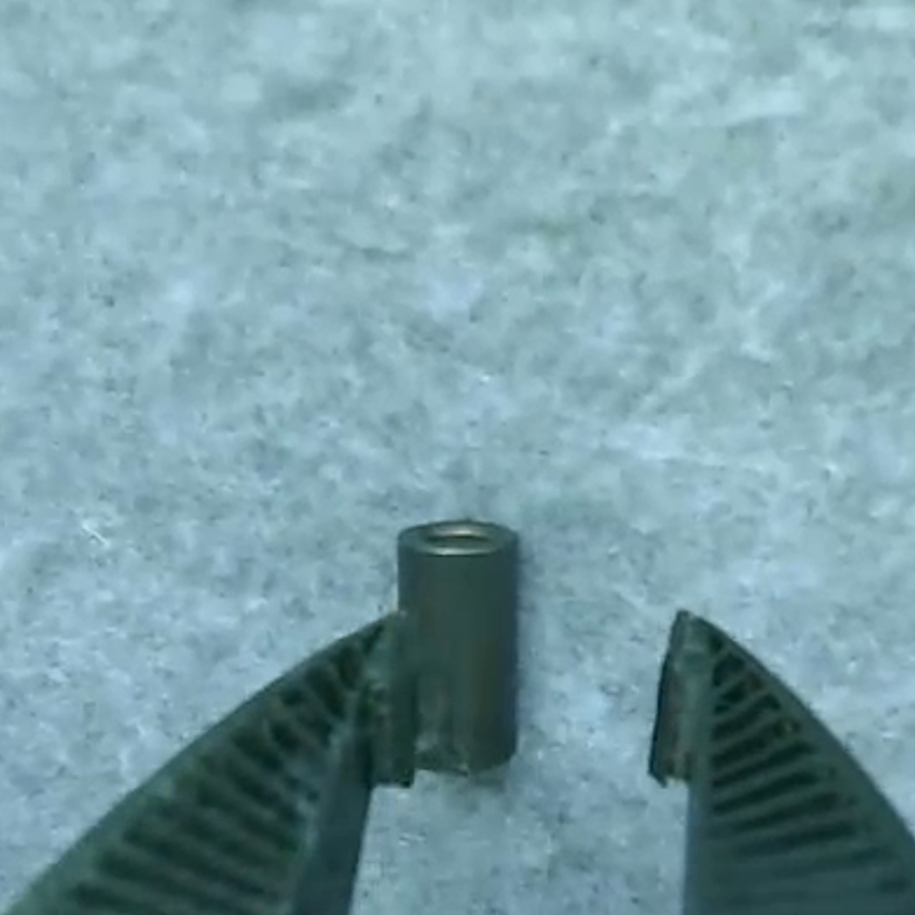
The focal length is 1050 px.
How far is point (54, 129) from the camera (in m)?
0.167
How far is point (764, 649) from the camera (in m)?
0.152
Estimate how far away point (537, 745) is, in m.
0.164
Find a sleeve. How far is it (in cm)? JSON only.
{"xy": [459, 644], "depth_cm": 14.9}
